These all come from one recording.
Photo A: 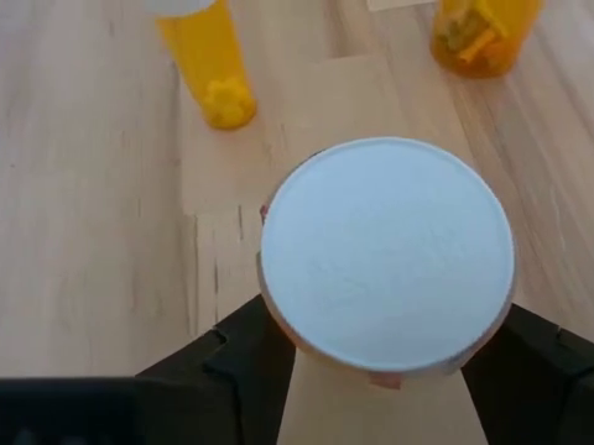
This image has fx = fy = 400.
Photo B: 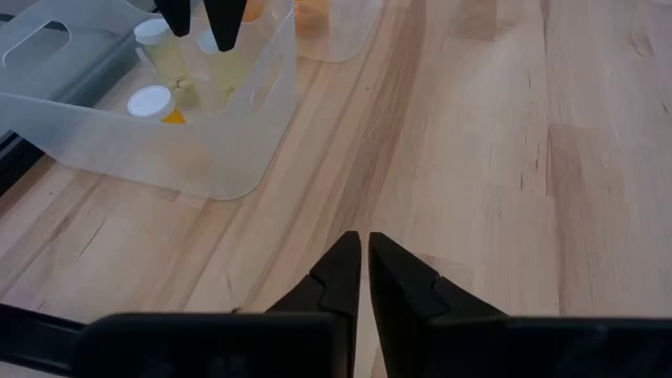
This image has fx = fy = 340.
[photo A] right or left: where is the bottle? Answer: Right.
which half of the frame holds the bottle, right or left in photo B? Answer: Left.
